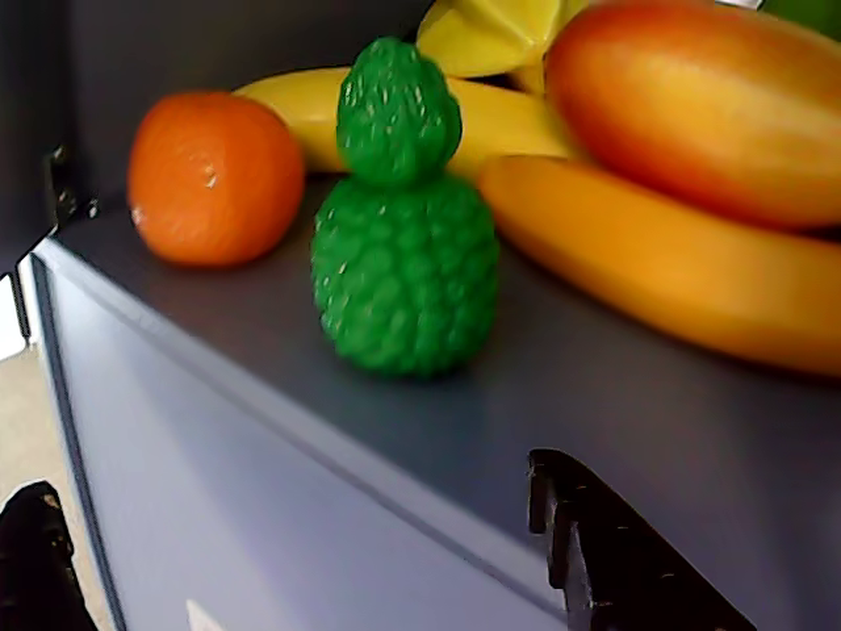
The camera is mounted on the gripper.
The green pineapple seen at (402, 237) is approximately 3.5 cm in width.
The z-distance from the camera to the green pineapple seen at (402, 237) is 16.9 cm.
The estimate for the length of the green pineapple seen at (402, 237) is 6.9 cm.
